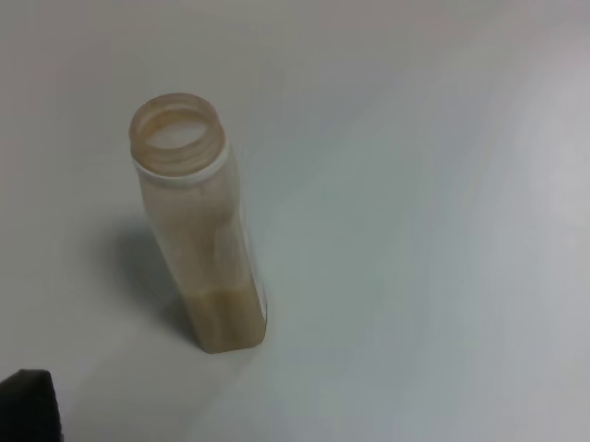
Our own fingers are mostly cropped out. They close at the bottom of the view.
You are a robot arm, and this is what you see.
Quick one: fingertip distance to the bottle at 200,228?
18.0 centimetres
